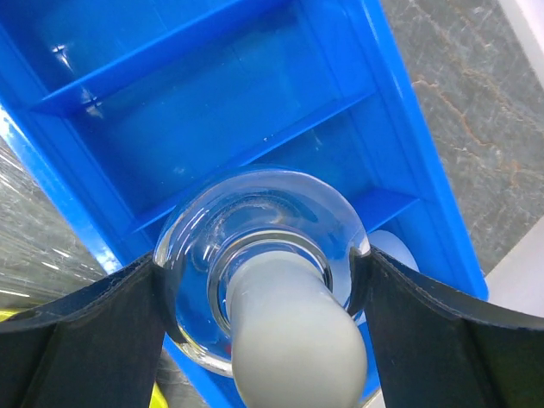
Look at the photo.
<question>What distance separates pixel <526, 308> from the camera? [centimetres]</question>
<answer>approx. 34.3 cm</answer>
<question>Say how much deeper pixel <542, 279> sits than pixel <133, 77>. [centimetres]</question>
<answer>approx. 13.4 cm</answer>
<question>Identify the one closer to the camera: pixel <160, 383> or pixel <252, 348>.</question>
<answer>pixel <252, 348></answer>
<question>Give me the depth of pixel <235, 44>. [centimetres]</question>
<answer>approx. 24.4 cm</answer>
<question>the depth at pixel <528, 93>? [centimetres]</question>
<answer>approx. 32.5 cm</answer>
